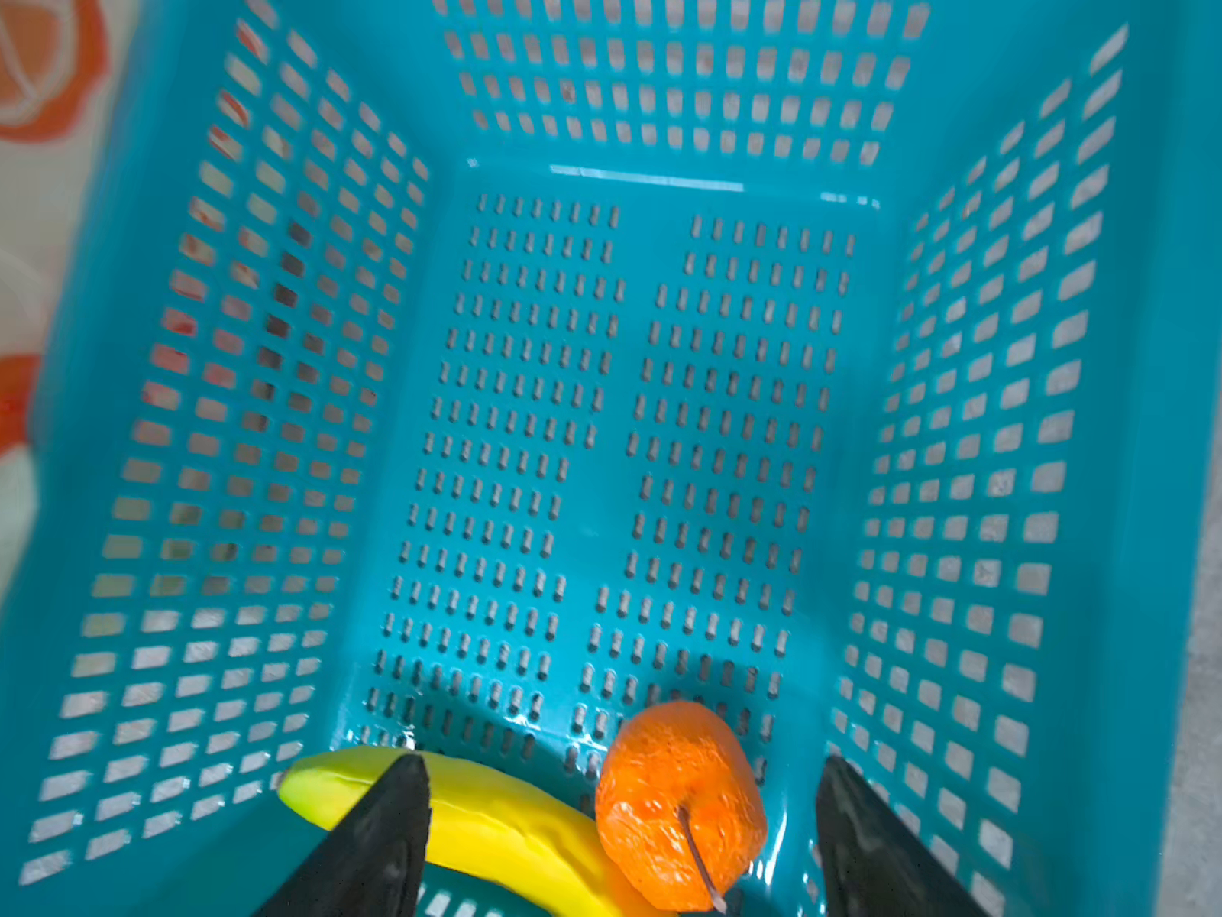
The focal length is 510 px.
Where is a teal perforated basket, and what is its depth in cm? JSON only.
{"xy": [1188, 398], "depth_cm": 9.4}
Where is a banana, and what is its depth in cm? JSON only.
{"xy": [489, 826], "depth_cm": 17.4}
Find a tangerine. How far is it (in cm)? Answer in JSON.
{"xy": [680, 801], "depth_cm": 16.4}
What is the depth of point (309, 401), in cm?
19.3
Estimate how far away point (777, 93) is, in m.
0.18
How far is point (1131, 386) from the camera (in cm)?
9.8
